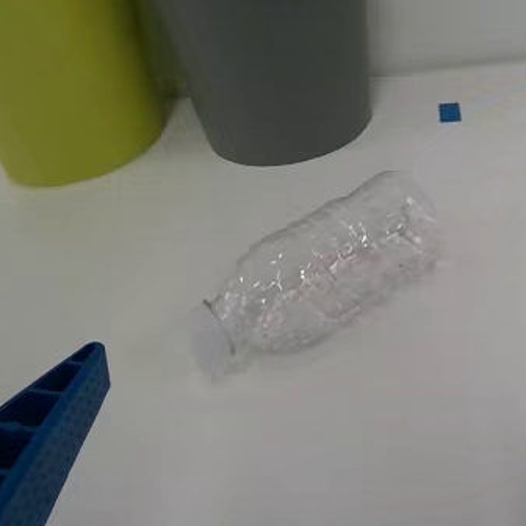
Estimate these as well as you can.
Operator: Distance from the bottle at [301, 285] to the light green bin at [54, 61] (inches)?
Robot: 11.9 inches
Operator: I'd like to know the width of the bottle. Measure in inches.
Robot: 2.6 inches
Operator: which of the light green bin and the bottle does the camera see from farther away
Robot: the light green bin
